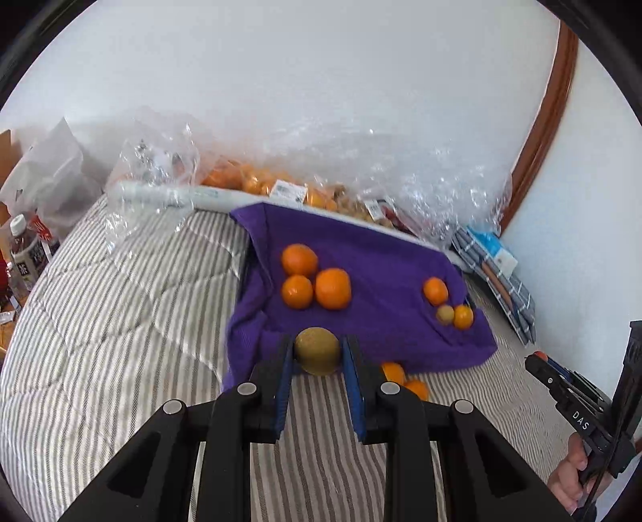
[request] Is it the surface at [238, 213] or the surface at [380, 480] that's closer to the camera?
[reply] The surface at [380, 480].
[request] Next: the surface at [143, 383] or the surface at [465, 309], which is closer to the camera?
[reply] The surface at [143, 383].
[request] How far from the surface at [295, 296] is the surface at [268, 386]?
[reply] Around 153 mm.
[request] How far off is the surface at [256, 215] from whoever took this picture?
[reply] Around 285 mm.
